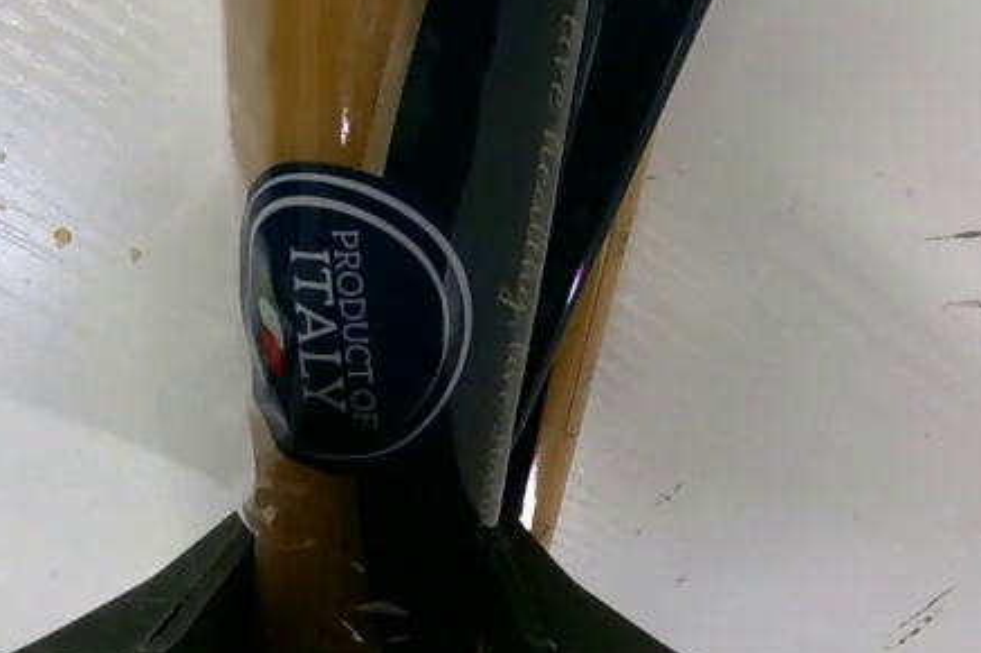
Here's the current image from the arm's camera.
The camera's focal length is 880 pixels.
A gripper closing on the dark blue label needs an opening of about 2.6 cm.
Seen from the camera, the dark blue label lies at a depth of 9.5 cm.
